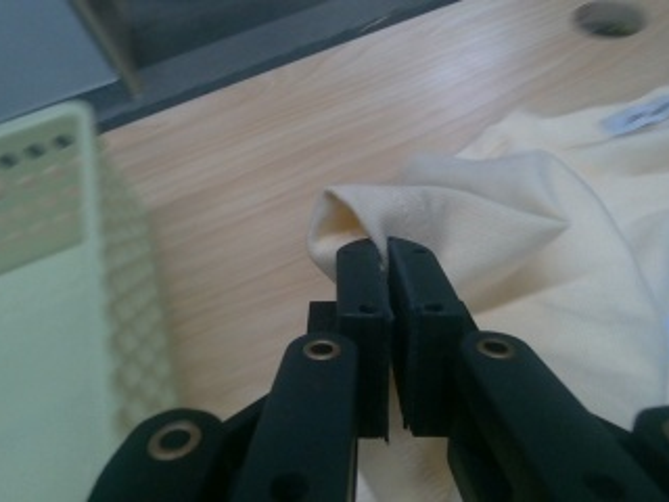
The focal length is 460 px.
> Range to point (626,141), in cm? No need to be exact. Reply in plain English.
From where the picture was taken, point (626,141) is about 25 centimeters away.
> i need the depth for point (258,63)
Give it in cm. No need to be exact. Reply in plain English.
Point (258,63) has a depth from the camera of 130 centimeters.
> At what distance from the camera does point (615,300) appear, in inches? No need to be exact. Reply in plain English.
Measured from the camera, point (615,300) is 7 inches away.
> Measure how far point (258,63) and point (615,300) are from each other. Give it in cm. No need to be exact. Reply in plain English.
Point (258,63) and point (615,300) sit about 130 centimeters from each other.
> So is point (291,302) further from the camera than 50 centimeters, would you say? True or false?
false
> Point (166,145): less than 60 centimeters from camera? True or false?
true
